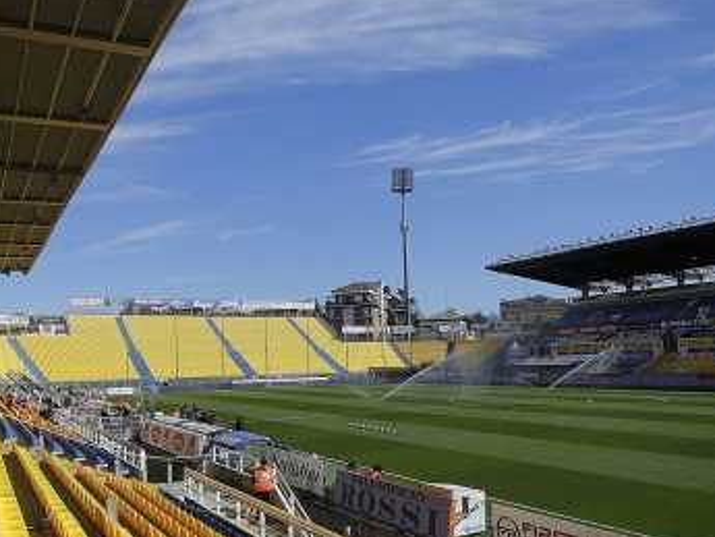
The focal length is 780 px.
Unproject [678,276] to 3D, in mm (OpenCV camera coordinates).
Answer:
(20598, 598, 54107)

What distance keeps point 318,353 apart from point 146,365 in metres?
16.2

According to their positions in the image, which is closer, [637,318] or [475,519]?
[475,519]

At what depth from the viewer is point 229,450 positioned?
1664 cm

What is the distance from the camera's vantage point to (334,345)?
2793 inches

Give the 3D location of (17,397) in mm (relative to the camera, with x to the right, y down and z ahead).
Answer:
(-12834, 4873, 27978)

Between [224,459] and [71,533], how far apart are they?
9.89m

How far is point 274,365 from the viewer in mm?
63864

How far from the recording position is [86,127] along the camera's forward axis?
44.0ft

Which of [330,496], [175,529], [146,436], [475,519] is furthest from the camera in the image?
[146,436]

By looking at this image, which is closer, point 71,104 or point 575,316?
point 71,104

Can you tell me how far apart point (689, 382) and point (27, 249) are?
33674 millimetres

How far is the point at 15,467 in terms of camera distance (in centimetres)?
1281

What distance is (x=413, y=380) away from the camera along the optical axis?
53179mm

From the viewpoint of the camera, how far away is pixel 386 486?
41.3 feet

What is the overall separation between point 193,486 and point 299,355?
54598 mm

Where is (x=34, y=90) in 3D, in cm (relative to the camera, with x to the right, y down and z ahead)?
(-514, -285, 1192)

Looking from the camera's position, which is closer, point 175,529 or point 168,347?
point 175,529

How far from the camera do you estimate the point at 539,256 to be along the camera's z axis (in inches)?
2068

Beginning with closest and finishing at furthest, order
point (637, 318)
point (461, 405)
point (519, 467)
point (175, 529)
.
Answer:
point (175, 529), point (519, 467), point (461, 405), point (637, 318)

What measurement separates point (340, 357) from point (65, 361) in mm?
24295

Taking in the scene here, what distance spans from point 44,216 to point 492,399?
24110mm

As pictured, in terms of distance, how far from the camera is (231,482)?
16.6 meters
